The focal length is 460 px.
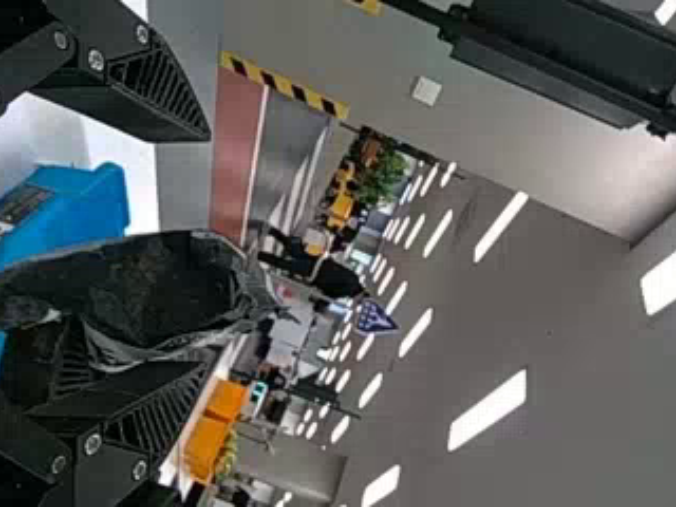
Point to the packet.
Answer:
[129,286]

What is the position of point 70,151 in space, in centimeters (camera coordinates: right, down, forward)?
(-31.6, -12.2, 56.1)

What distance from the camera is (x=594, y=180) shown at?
2.429 metres

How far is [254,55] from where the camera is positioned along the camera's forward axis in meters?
2.552

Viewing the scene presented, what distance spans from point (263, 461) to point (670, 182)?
21.151ft

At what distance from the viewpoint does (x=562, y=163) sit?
242.7 cm

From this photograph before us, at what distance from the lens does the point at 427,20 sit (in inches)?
57.07

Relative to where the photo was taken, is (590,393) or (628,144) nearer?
(628,144)

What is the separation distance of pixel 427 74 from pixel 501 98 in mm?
399

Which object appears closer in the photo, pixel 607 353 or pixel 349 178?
pixel 607 353

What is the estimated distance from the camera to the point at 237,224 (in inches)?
188.87

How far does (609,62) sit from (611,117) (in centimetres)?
21.7

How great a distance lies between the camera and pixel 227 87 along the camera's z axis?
10.166 ft

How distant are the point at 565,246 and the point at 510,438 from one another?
154.7cm

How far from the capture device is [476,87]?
7.535 feet

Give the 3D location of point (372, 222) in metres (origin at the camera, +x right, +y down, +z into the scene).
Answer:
(0.917, -0.795, 11.801)

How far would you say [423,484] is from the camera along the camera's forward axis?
4.355 meters

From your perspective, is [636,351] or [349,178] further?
[349,178]
